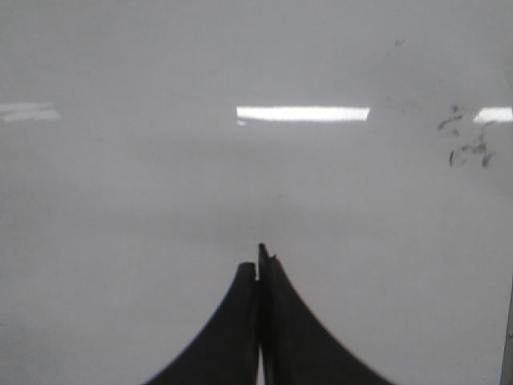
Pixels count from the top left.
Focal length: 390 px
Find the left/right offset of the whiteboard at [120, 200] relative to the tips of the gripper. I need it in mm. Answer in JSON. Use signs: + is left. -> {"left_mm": 133}
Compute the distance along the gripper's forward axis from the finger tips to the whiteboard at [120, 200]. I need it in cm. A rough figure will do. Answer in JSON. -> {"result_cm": 25}
